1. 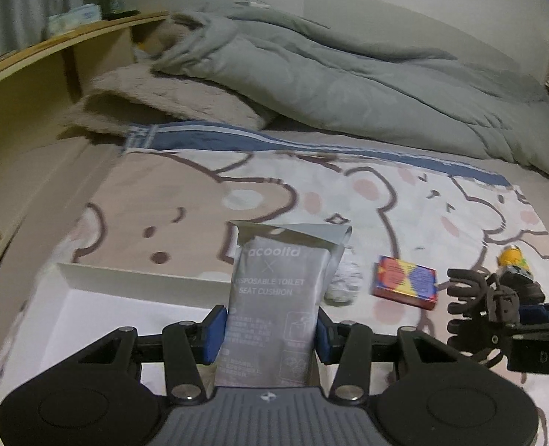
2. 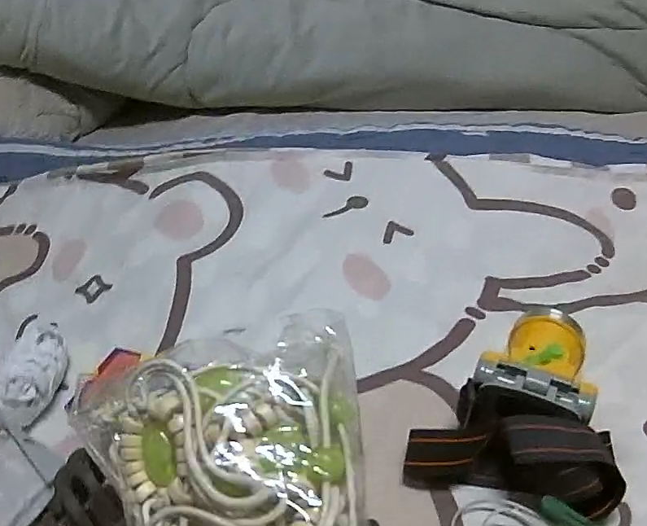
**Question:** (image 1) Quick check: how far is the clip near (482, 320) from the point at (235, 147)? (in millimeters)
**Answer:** 504 millimetres

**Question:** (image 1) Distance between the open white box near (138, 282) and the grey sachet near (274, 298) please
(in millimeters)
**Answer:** 214 millimetres

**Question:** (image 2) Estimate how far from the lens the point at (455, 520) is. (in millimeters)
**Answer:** 285 millimetres

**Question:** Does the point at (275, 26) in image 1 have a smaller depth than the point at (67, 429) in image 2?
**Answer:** nope

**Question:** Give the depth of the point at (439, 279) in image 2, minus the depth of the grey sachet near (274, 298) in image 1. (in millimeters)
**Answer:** 311 millimetres

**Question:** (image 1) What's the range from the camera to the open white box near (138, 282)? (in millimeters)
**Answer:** 277 millimetres

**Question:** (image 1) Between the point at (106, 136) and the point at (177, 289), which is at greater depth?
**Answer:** the point at (106, 136)

